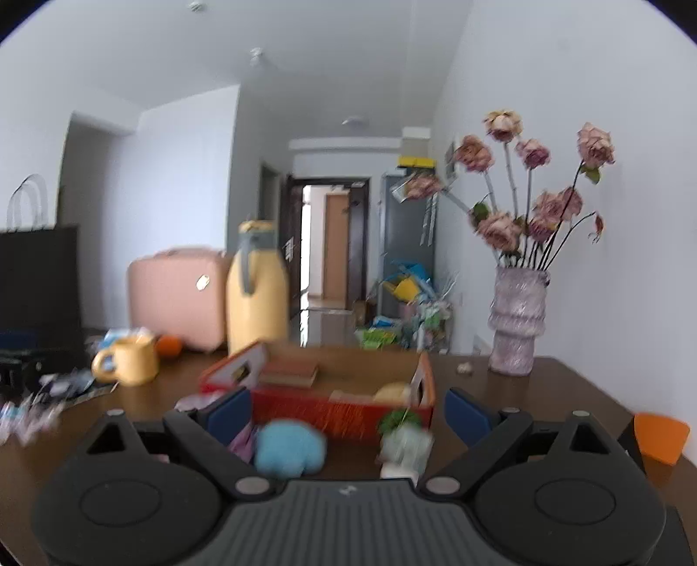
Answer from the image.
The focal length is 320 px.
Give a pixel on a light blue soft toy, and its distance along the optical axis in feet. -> (290, 451), 1 ft
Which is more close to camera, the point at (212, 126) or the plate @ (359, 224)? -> I don't see any plate in this image.
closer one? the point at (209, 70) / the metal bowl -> I can't see the metal bowl here.
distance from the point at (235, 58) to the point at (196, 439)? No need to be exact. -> Around 10 ft, point to point.
